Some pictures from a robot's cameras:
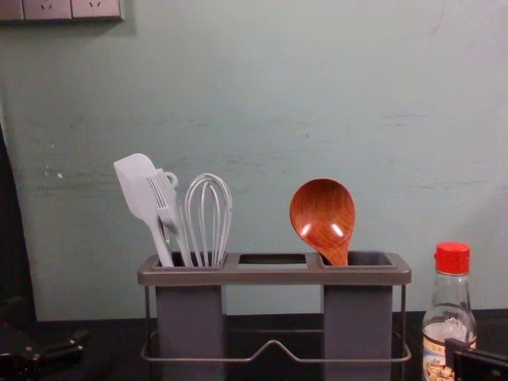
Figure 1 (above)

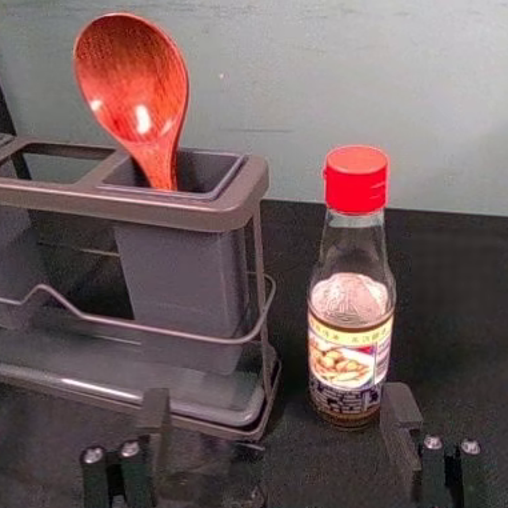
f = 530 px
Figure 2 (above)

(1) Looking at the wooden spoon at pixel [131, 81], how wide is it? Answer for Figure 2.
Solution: about 0.073 m
